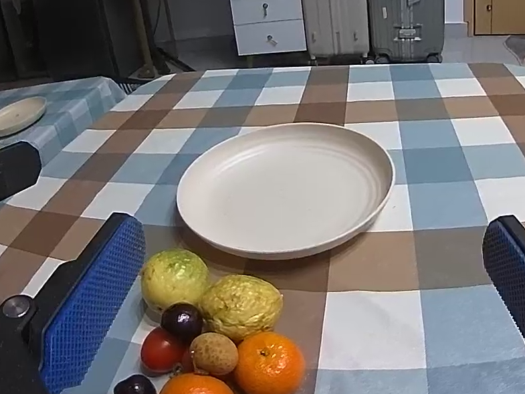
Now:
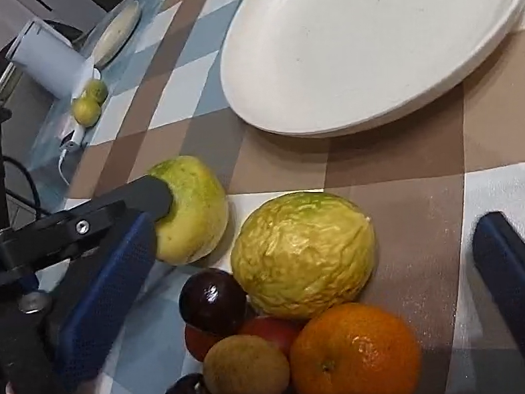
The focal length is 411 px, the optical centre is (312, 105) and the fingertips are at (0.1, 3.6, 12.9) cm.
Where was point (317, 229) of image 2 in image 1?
[261, 291]
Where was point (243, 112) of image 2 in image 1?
[194, 228]
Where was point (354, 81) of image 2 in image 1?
[265, 234]
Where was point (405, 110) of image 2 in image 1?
[295, 255]
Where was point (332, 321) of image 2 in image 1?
[262, 336]
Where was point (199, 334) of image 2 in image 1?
[170, 338]
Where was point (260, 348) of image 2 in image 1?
[227, 340]
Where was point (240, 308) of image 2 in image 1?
[199, 327]
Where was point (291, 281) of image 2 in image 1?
[246, 311]
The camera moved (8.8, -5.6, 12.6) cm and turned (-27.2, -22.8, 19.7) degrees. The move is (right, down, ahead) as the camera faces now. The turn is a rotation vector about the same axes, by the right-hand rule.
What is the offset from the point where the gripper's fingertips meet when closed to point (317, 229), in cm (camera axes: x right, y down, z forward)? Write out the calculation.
In image 1: (261, 291)
Lens distortion: too large to triangulate
Estimated depth ~ 13.1 cm
Right of the camera ~ 0.2 cm
Down from the camera ~ 4.1 cm
From the fingertips = (right, down, depth) - fingertips = (0.2, 4.1, 13.1) - (0.1, 3.6, 12.9) = (0.1, 0.5, 0.2) cm
Between the fingers? yes
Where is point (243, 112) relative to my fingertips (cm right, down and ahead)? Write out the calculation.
In image 1: (194, 228)
Lens distortion: small
Without the rotation = (194, 228) rotated by (27.2, 22.8, -19.7) degrees = (374, 32)
Disparity in x = 374 - 243 = 131 px
Pixels from centre = 374 - 312 = 62 px
Depth = (focal length * move right - pixels from centre * move ahead) / disparity = (411 * 8.8 - 62 * 12.6) / 131 = (3616.8 - 781.2) / 131 = 2835.6 / 131 = 21.6 cm
Right of the camera = (x - centre x) * depth / focal length = (243 - 312) * 21.6 / 411 = -3.6 cm
Down from the camera = (y - centre y) * depth / focal length = (112 - 105) * 21.6 / 411 = 0.4 cm
From the fingertips = (right, down, depth) - fingertips = (-3.6, 0.4, 21.6) - (0.1, 3.6, 12.9) = (-3.7, -3.2, 8.7) cm
Between the fingers? no
